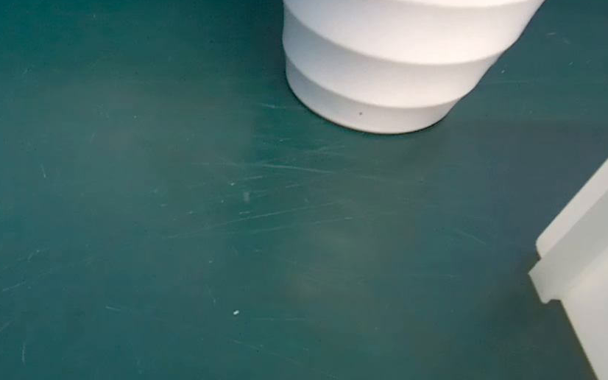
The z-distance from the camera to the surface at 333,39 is 0.247 meters.
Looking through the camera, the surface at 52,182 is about 0.209 meters away.
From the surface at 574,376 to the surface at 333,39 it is 0.154 meters.
